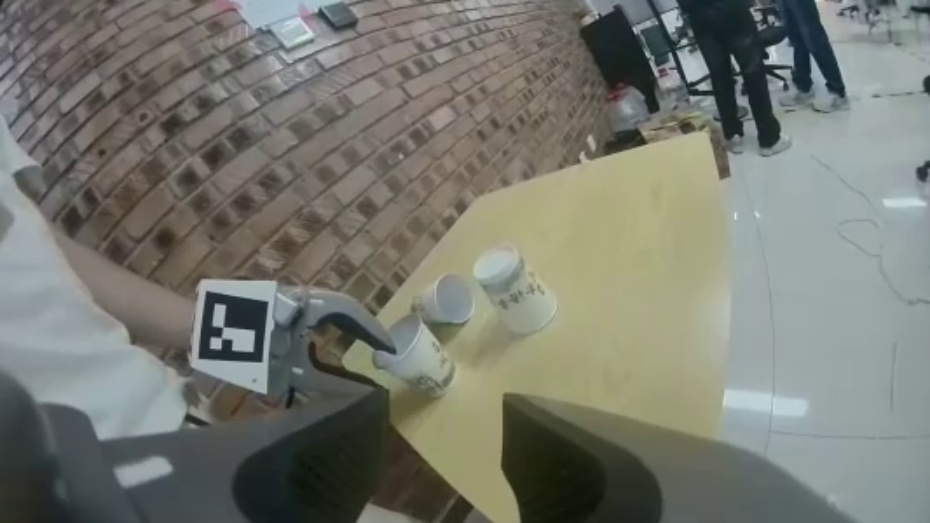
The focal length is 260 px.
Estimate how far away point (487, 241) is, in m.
0.542
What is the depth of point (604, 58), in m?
1.663
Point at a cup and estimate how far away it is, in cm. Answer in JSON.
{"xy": [526, 304], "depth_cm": 27.8}
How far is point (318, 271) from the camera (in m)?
0.544
